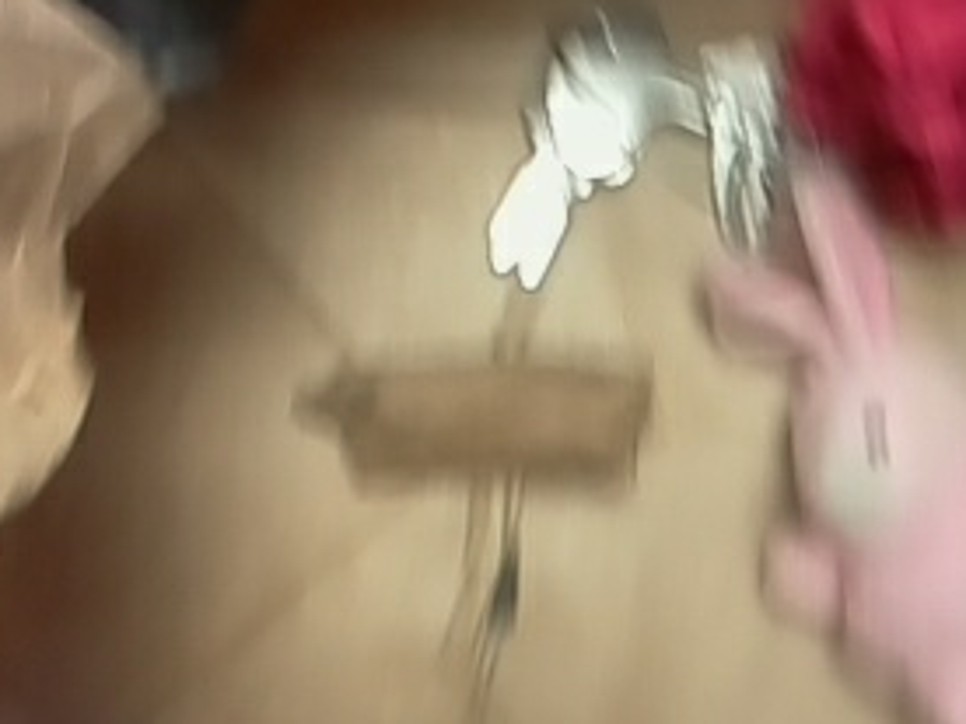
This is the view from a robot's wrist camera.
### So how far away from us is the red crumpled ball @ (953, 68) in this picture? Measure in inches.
around 8.1 in

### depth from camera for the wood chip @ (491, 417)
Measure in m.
around 0.227 m

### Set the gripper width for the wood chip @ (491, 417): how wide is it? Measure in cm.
around 2.4 cm

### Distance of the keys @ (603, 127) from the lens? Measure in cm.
around 23.0 cm

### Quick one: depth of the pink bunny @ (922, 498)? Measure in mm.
around 213 mm

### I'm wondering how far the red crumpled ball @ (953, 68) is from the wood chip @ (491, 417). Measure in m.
around 0.107 m

